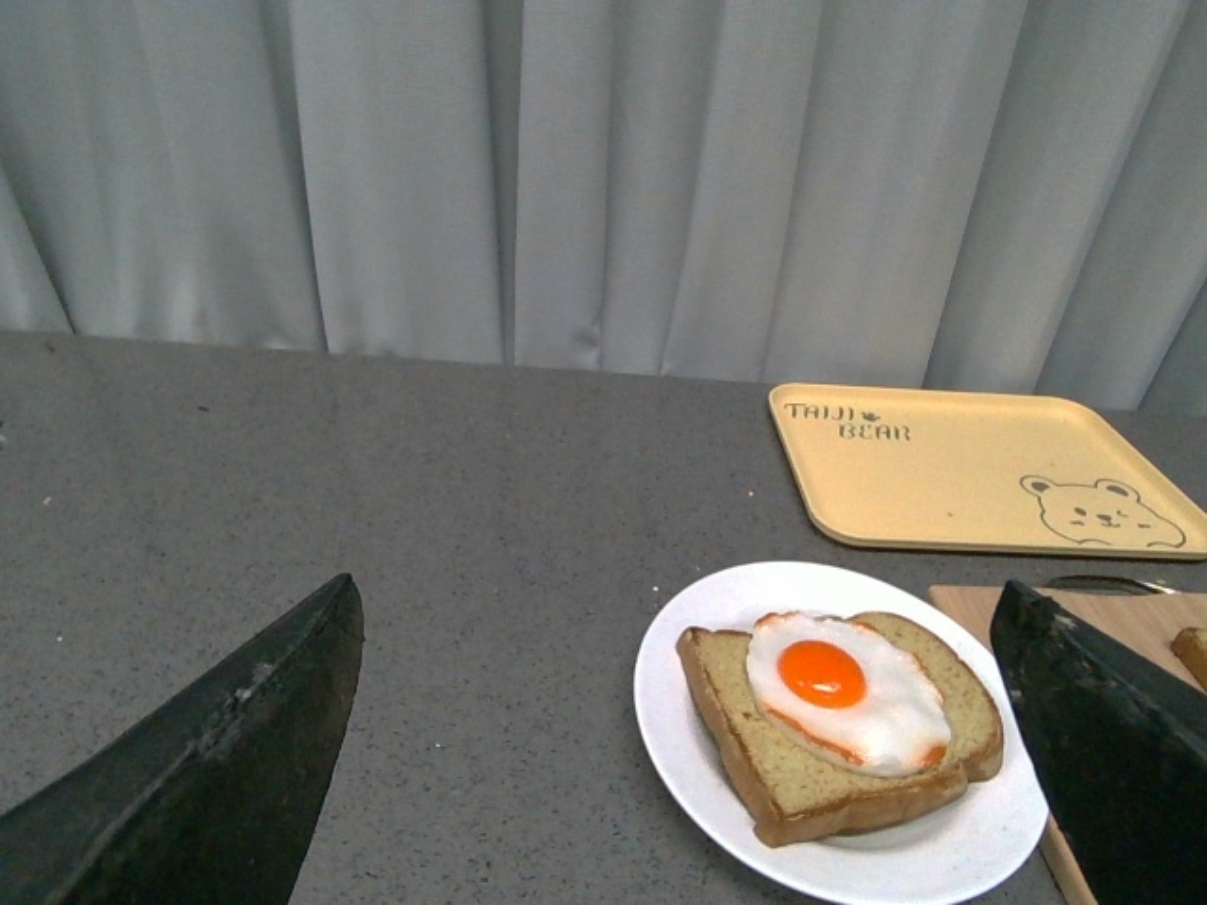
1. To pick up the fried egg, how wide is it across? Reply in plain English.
0.096m or so.
